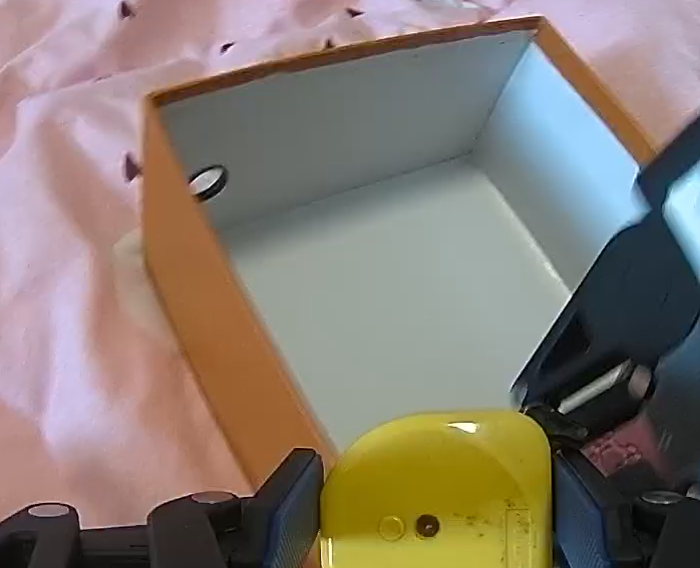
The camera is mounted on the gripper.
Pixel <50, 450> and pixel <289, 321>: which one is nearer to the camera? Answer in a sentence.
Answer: Pixel <50, 450> is nearer.
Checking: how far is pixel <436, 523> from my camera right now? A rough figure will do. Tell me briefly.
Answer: Approximately 14 cm.
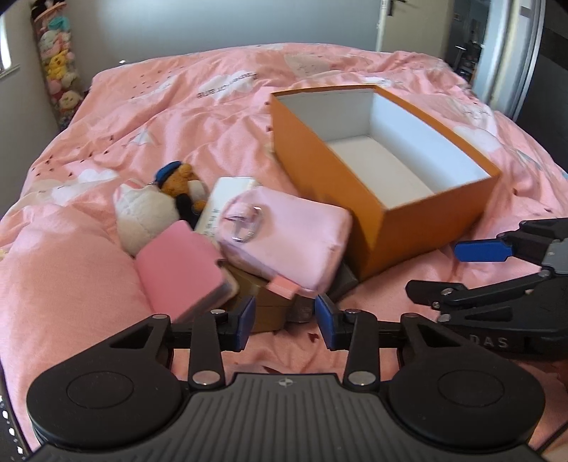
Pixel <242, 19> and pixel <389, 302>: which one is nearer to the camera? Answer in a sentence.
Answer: Pixel <389, 302> is nearer.
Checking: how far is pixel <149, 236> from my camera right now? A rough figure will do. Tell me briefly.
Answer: Approximately 26 cm.
